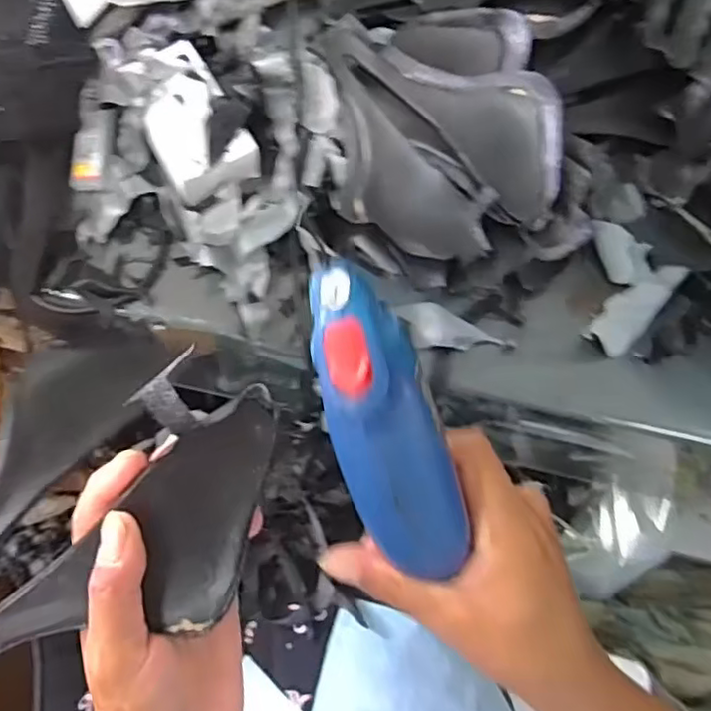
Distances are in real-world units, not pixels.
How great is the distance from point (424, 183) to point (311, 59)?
0.16 meters

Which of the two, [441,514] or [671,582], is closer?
[441,514]

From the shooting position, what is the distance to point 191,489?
9.66 inches

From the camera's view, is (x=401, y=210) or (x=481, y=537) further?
(x=401, y=210)

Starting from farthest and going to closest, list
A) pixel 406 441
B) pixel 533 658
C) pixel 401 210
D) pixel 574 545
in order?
pixel 574 545, pixel 401 210, pixel 533 658, pixel 406 441

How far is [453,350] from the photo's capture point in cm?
47.1

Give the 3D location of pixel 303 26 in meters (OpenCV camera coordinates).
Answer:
(-0.047, -0.281, 0.540)

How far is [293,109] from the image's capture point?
0.52 m

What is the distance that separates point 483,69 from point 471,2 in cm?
8.6

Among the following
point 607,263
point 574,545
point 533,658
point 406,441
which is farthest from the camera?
point 574,545

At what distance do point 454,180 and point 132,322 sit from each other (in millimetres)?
255

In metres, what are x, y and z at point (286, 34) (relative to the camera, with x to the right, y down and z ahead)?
(-0.060, -0.271, 0.532)

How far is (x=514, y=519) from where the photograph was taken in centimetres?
25.9

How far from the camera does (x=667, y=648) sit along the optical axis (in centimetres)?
107.8

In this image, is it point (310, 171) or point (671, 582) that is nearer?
point (310, 171)

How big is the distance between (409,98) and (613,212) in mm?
184

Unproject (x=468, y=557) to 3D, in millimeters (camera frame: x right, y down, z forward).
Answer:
(43, 80, 261)

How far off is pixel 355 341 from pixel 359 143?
0.31 metres

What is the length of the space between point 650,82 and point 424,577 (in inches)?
19.01

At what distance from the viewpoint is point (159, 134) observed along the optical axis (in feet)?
1.55

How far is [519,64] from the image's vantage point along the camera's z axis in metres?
0.49

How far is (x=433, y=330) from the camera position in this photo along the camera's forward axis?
475 millimetres

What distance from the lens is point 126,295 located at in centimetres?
45.1
